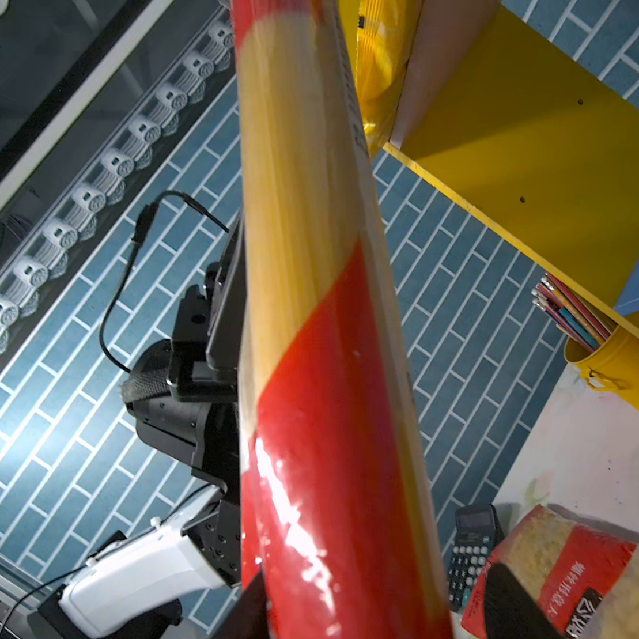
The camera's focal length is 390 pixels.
Question: Quick one: depth of the yellow pencil cup, in centimeters? A rough figure will do. Answer in JSON.
Answer: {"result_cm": 42}

Question: Where's the yellow pencil cup relative to the claw, left or right? Answer in JSON.
Answer: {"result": "right"}

